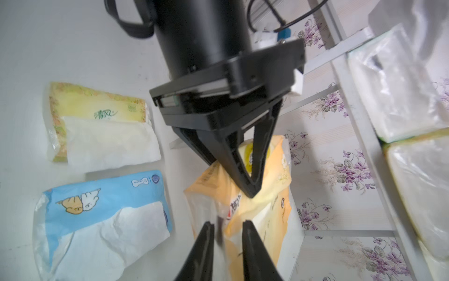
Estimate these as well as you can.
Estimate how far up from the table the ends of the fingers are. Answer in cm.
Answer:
~24.3 cm
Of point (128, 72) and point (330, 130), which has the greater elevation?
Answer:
Point (330, 130)
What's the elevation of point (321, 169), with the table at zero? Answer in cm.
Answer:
~21.1 cm
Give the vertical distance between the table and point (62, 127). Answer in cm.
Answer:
~3.7 cm
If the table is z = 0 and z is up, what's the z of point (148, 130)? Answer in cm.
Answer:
~4.4 cm
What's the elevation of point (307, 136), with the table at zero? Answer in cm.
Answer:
~20.2 cm
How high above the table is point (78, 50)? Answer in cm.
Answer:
~0.0 cm
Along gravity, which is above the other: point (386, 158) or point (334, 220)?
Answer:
Point (386, 158)
